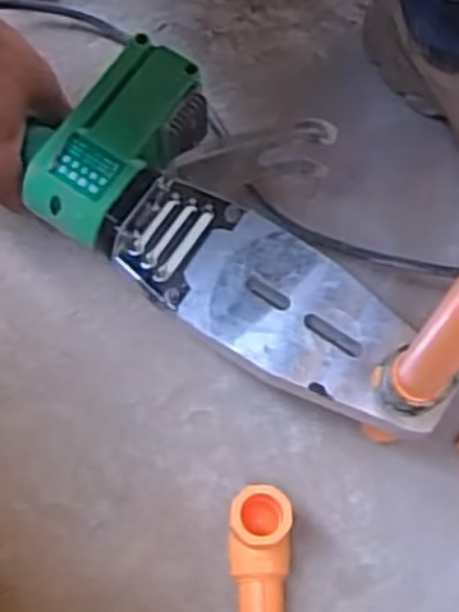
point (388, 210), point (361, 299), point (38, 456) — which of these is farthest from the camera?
point (388, 210)

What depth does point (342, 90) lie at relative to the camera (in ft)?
1.932

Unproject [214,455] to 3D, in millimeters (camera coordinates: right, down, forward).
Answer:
(-10, 94, 504)

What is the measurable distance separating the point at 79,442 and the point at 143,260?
0.129 metres

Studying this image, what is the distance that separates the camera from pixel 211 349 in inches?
20.96

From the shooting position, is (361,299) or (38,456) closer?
(361,299)

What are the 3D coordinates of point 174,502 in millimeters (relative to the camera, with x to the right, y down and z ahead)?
(-34, 121, 494)

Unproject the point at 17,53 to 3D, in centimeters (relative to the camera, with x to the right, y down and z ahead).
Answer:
(-11.2, -13.3, 44.7)

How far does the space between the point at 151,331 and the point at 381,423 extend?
171mm

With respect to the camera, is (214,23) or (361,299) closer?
(361,299)

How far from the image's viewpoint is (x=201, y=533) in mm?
489

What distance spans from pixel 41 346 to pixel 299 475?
18.5 cm

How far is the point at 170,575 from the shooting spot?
47.9 centimetres

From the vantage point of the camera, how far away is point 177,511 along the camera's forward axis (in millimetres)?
493

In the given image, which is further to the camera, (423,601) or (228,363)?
(228,363)

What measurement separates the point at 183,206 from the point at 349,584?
24.3cm

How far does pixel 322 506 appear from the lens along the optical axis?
494 mm

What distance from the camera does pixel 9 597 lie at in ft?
1.544

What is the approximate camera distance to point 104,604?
1.535 feet

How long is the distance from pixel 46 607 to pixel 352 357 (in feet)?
0.757

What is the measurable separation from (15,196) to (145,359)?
13.0 cm

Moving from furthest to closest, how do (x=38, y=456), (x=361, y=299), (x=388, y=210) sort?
(x=388, y=210) > (x=38, y=456) > (x=361, y=299)

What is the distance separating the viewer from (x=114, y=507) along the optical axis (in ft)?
1.615
